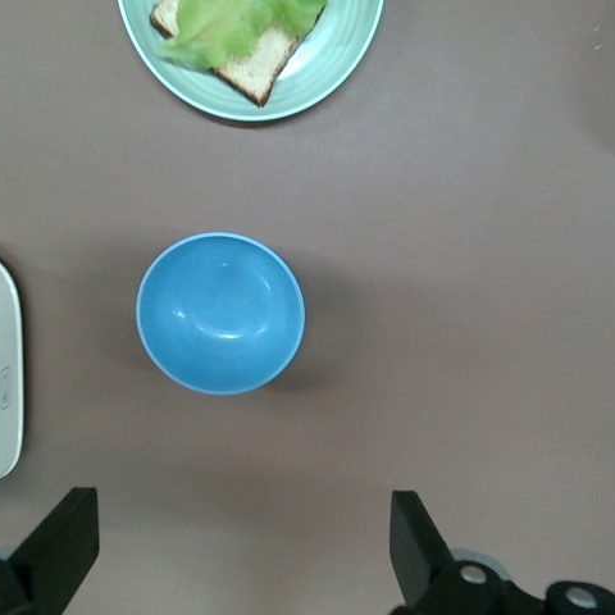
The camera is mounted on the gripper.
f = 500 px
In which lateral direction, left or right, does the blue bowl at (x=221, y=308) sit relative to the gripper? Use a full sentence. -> Relative to my fingers, the blue bowl at (x=221, y=308) is on my left.
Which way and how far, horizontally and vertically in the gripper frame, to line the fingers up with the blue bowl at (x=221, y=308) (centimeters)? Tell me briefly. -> Move 4.0 cm to the left and 4.2 cm up.
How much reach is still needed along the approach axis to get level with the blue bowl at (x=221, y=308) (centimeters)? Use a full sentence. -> Along the gripper's pointing direction, the blue bowl at (x=221, y=308) lies ahead of the fingertips by 27.8 cm.
